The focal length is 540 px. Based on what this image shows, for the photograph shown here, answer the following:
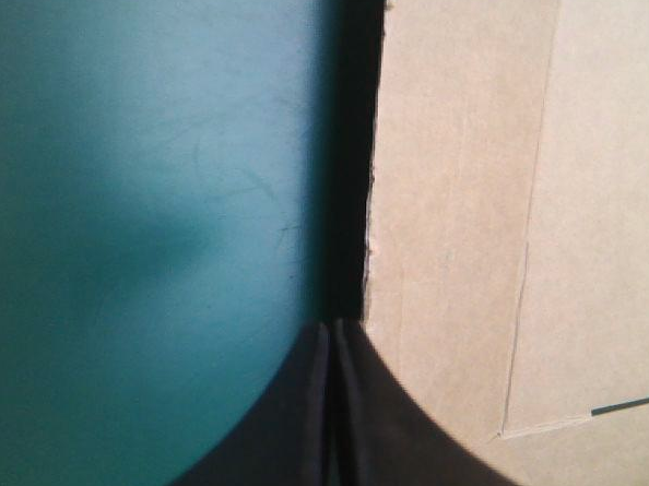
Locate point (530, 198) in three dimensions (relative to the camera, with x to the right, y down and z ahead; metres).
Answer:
(0.092, -0.020, 0.242)

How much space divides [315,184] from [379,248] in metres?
0.039

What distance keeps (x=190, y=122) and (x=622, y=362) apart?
252 millimetres

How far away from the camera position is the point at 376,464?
68 mm

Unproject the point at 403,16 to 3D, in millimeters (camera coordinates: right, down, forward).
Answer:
(30, -85, 200)

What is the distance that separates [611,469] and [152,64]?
30.9 centimetres

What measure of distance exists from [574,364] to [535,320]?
3.8 centimetres

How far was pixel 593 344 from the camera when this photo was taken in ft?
0.911

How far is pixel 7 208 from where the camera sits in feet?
0.541

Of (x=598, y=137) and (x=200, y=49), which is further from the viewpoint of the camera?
(x=598, y=137)

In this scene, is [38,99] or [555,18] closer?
[38,99]

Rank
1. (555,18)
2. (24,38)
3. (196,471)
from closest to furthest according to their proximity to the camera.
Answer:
(196,471) < (24,38) < (555,18)

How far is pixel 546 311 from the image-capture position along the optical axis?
0.853 feet

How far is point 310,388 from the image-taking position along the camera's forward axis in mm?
89

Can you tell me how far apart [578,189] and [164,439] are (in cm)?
20.7

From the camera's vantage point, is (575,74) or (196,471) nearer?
(196,471)

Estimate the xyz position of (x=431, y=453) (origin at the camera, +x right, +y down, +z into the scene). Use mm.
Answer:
(14, 27, 70)

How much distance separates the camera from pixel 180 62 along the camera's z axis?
0.564 feet

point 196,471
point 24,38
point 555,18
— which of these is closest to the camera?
point 196,471

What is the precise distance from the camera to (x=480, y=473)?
0.215 feet

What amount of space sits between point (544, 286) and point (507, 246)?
32 mm

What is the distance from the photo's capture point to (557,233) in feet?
0.828

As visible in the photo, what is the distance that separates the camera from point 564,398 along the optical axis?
0.908 feet
